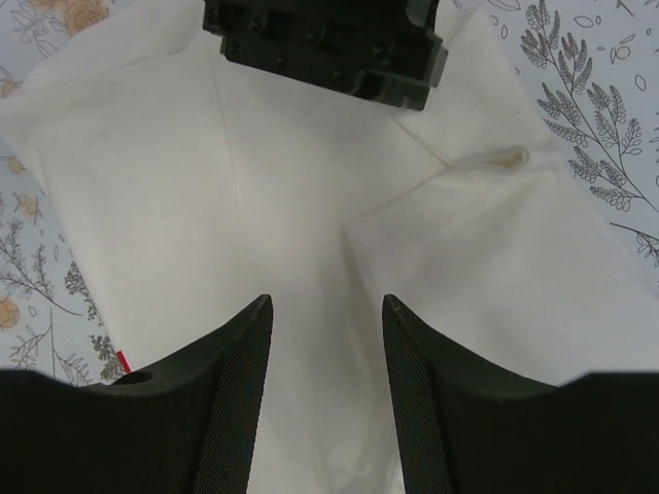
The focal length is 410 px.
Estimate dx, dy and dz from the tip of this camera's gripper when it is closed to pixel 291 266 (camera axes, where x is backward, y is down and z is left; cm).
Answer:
(-6.5, -1.1, 1.9)

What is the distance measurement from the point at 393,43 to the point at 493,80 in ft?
0.42

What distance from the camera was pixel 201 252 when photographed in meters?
0.22

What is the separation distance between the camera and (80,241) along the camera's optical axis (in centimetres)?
23.1

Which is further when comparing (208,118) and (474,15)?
(208,118)

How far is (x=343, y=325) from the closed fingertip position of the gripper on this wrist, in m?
0.06

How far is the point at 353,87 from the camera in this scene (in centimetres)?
10.4

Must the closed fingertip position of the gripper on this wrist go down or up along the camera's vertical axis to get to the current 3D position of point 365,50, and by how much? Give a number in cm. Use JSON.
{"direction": "up", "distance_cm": 6.8}

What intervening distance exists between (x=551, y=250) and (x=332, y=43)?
146 mm

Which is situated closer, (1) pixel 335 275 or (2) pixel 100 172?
(1) pixel 335 275

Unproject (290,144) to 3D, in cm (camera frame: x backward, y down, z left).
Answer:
(-21.6, -5.7, 2.1)

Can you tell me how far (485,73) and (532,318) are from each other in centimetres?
12.2

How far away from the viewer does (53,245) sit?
0.24 meters

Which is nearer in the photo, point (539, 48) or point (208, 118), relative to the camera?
point (539, 48)

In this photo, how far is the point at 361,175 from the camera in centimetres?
20.9

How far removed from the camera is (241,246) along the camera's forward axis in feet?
0.72

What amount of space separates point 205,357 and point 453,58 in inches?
7.41

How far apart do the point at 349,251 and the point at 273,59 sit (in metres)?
0.11

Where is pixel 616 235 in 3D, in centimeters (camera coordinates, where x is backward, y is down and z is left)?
(-18.6, -0.8, -13.3)

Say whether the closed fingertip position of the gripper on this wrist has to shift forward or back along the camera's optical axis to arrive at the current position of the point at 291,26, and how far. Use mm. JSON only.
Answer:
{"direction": "back", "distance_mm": 41}

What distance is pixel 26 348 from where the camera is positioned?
0.24 metres

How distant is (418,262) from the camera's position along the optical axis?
20.1 cm

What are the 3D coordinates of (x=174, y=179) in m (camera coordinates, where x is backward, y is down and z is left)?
(-0.228, -0.041, 0.088)

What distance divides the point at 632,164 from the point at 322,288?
0.16 meters

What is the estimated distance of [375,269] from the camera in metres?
0.21
